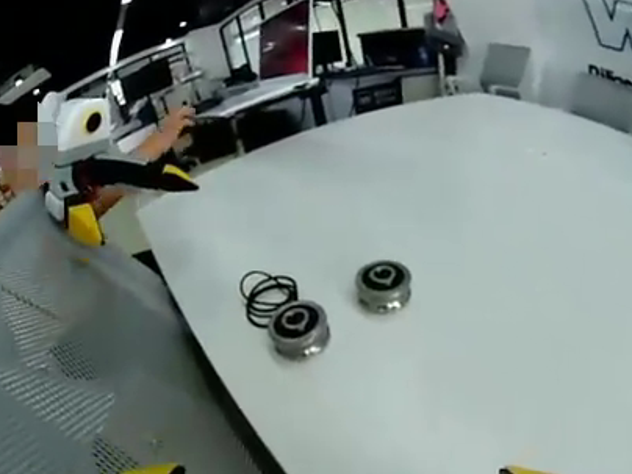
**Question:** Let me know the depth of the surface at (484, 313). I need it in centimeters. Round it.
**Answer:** 21 centimeters.

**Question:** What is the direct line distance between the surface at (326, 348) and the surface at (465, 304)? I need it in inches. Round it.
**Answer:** 4 inches.

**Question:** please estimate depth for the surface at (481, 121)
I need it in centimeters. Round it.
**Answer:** 68 centimeters.

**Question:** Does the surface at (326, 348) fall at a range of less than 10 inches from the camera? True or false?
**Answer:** True.

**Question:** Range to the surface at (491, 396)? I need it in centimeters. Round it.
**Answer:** 16 centimeters.

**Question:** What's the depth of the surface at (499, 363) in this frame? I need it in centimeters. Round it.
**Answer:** 18 centimeters.

